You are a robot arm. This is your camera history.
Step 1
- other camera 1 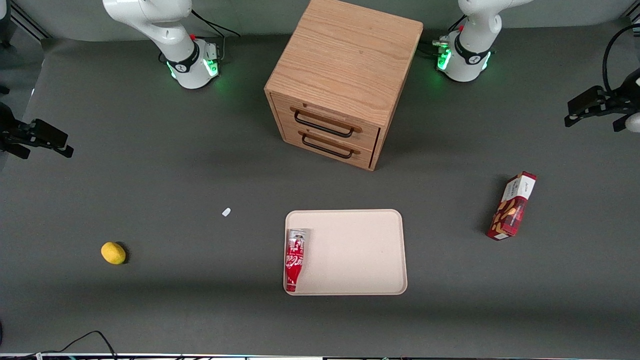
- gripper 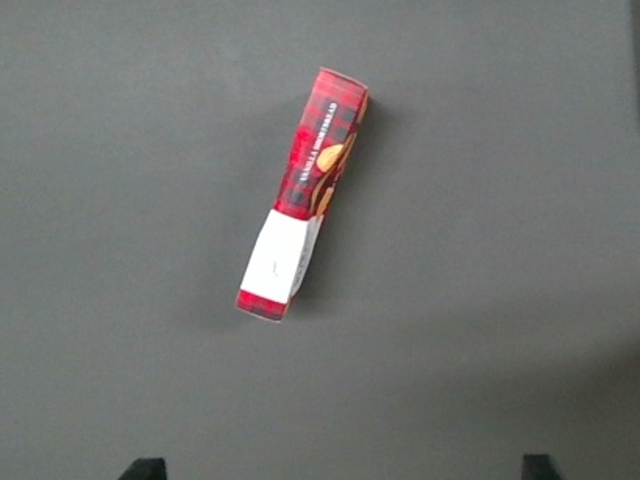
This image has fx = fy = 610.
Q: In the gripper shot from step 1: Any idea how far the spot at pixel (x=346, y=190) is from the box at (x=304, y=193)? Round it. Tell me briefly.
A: I get 11 cm.
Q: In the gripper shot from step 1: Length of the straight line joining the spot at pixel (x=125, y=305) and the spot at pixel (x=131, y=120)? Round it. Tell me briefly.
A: They're about 18 cm apart.
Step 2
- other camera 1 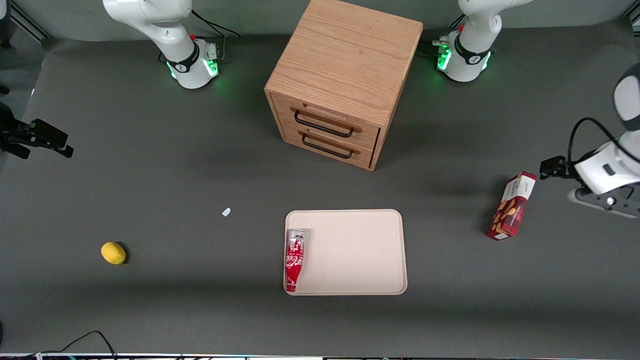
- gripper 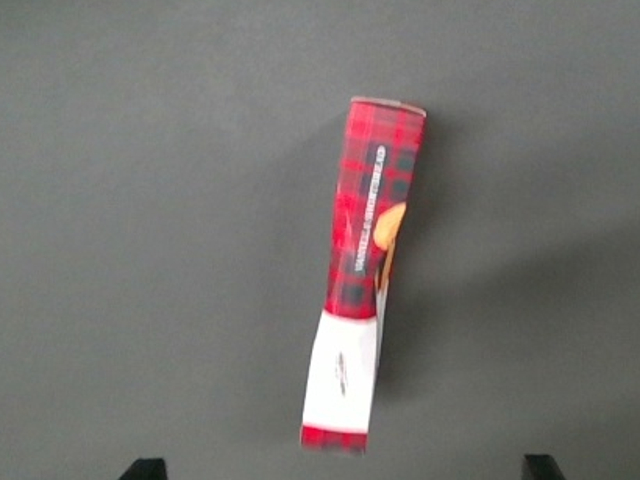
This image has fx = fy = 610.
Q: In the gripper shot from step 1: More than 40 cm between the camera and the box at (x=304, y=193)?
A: Yes
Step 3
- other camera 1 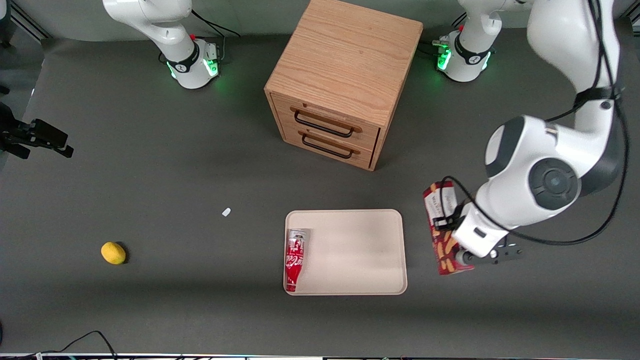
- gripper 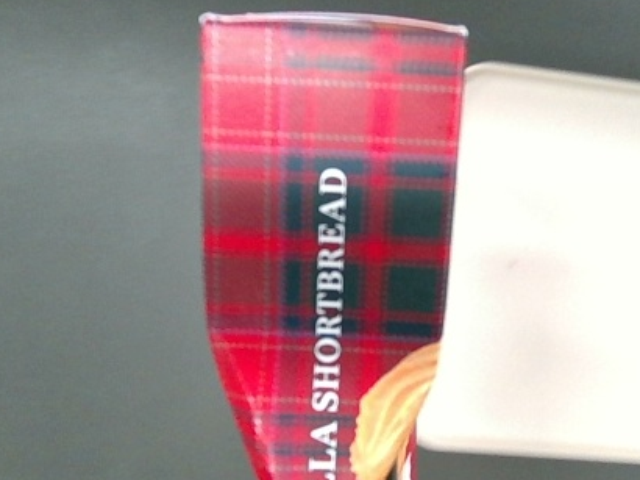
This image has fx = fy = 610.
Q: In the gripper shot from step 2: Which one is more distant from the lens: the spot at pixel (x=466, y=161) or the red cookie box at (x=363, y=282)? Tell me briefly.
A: The spot at pixel (x=466, y=161), it's more distant.
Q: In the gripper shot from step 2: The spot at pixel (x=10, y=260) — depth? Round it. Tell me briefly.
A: It's about 47 cm away.
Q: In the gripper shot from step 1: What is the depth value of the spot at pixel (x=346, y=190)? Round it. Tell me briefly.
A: The camera is 60 cm from the spot at pixel (x=346, y=190).
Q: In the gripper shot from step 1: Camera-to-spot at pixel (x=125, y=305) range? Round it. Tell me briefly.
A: Looks like 63 cm.
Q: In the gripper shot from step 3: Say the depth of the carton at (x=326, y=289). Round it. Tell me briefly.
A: Its depth is about 10 cm.
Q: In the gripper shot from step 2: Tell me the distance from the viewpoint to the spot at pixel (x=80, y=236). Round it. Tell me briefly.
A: It's about 46 cm away.
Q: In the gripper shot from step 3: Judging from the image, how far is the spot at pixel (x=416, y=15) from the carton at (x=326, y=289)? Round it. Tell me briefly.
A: roughly 34 cm
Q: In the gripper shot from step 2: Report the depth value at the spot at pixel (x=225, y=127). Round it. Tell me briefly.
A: Around 43 cm.
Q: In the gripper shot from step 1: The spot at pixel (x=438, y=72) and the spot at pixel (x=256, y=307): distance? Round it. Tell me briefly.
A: The distance is about 28 cm.
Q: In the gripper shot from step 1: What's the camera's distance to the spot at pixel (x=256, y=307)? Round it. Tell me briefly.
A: Roughly 51 cm from the viewpoint.
